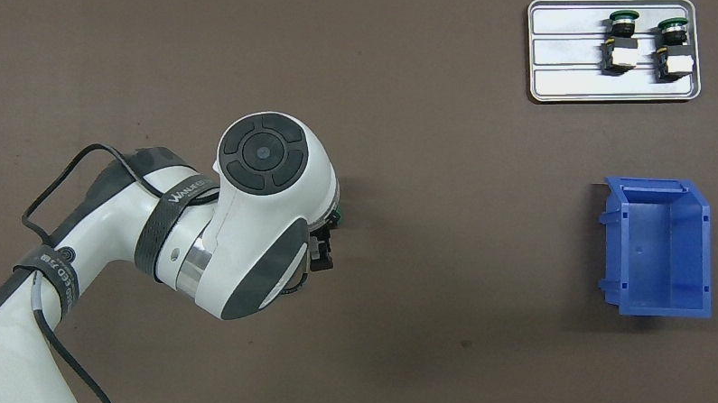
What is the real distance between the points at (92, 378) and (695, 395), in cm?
81.1
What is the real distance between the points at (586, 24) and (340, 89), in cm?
36.2
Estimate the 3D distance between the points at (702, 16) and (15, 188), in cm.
99.0
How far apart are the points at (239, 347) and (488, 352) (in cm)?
33.6
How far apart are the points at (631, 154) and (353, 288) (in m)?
0.43
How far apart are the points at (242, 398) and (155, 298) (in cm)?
18.0
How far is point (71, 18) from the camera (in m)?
0.87
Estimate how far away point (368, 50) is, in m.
0.88
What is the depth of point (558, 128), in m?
0.86
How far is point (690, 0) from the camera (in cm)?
87.9
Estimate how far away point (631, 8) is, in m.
0.87
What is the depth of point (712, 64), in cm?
87.0
